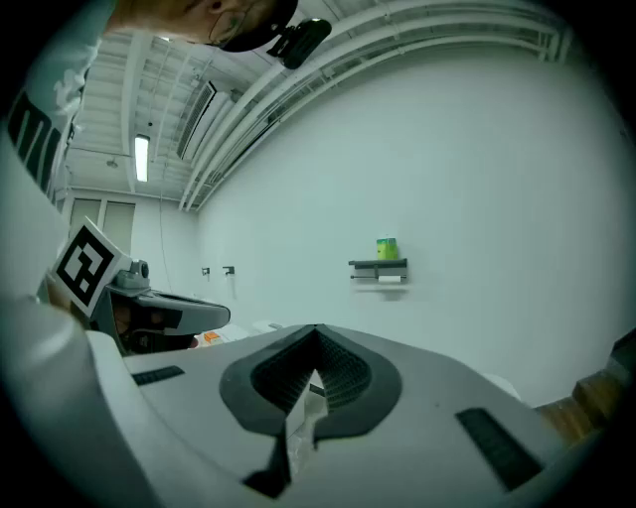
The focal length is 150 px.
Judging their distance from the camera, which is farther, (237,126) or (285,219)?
(237,126)

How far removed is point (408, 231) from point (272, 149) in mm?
1464

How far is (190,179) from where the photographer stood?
222.6 centimetres

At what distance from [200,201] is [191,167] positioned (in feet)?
3.56

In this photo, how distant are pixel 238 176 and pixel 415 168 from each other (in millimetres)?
2046

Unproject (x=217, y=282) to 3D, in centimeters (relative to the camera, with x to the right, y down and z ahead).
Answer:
(-171.0, 56.7, 228.5)

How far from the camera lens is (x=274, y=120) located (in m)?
1.30

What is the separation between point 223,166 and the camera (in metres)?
2.07

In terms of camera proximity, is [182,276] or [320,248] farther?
[182,276]

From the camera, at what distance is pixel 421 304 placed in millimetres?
636

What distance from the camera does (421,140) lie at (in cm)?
59.7

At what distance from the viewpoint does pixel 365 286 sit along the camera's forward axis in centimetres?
81.9

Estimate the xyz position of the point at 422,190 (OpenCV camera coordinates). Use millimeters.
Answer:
(530, -292, 627)

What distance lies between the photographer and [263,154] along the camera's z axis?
1435mm

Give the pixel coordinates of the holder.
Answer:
[379, 266]

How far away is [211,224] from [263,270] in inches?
76.07

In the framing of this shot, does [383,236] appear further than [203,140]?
No

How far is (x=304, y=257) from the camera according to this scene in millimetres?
1086
